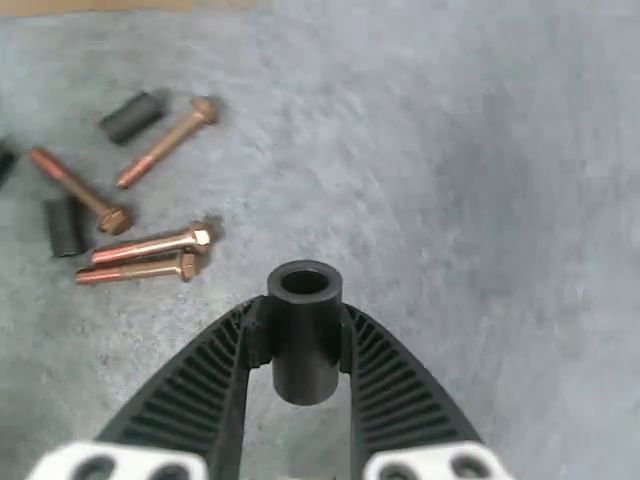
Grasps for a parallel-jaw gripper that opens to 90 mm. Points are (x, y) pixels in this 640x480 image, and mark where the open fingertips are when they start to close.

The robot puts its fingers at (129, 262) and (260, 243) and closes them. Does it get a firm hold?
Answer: No

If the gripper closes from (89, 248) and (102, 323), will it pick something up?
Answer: No

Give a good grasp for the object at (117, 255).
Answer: [[164, 205], [197, 309]]

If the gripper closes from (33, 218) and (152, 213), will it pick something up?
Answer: Yes

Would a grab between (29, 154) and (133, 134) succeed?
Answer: No

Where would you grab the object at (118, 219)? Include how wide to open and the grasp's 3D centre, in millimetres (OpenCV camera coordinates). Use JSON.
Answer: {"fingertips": [[40, 217], [143, 201]], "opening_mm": 63, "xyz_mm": [-145, -19, 277]}

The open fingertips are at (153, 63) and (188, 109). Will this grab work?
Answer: No

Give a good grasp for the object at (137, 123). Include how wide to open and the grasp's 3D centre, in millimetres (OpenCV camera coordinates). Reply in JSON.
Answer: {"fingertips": [[117, 98], [156, 145]], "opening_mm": 38, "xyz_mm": [-119, -73, 279]}

